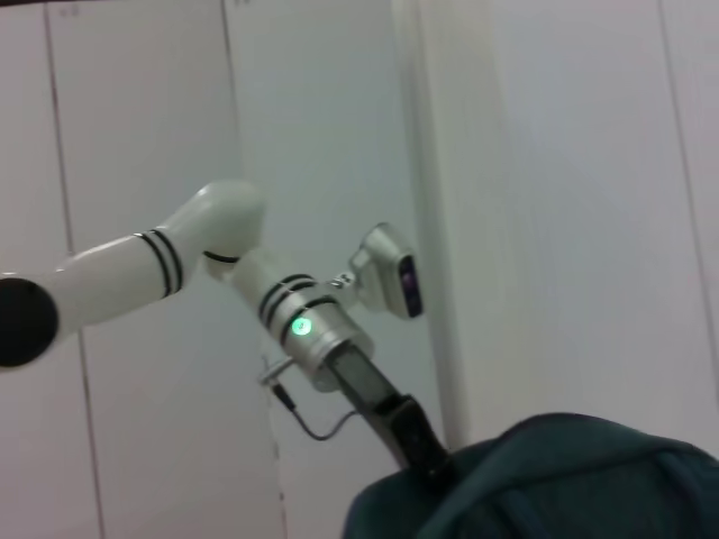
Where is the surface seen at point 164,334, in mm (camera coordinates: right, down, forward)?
(-453, 141, 1530)

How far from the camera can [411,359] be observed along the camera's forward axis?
154.8 centimetres

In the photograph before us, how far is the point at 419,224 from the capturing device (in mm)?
1546

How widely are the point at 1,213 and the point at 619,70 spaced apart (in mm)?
1301

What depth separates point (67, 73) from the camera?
149.6cm

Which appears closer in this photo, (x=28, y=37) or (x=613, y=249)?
(x=613, y=249)

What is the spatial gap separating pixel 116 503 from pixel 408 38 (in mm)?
1206

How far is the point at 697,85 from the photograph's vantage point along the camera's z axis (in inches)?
25.23

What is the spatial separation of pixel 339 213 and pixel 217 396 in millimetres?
498

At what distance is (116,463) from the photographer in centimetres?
151.5

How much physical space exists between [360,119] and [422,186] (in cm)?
20.6

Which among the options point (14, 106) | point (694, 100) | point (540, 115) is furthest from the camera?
point (14, 106)

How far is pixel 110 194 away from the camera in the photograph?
1513 millimetres

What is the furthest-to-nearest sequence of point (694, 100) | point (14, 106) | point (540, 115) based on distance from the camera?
point (14, 106)
point (540, 115)
point (694, 100)

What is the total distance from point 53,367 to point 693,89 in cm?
136.3

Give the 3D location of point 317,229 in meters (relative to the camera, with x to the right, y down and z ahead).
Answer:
(-0.112, -0.094, 1.532)

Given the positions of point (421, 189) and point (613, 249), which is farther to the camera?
point (421, 189)

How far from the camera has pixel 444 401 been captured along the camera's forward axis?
5.095ft

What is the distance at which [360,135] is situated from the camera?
4.985 feet

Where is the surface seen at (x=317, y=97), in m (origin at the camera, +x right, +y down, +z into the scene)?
(-0.110, -0.387, 1.510)

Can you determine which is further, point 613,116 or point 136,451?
point 136,451

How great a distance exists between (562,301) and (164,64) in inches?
40.57

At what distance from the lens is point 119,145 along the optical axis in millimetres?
1512
